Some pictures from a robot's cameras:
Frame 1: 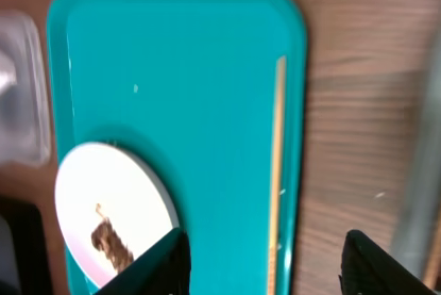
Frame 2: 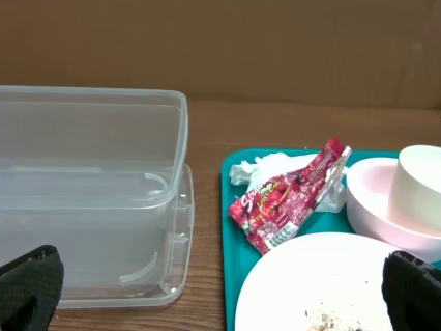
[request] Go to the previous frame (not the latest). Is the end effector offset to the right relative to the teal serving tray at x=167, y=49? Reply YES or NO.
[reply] YES
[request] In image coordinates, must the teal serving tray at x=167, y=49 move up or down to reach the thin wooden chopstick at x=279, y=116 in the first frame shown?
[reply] down
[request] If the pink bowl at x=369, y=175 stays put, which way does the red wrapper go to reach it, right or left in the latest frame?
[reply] right
